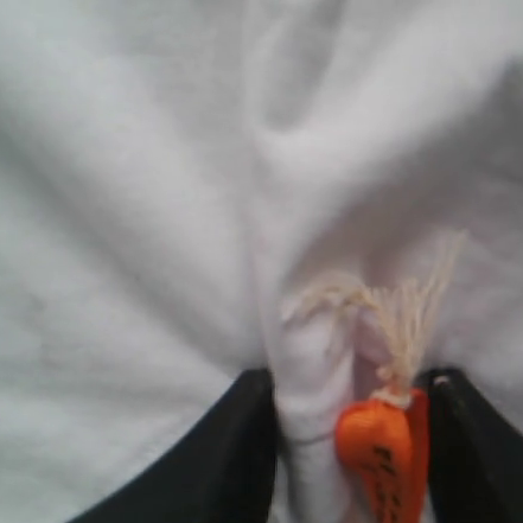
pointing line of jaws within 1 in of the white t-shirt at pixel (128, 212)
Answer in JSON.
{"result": false}
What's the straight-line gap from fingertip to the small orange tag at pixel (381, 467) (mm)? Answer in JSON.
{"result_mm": 16}
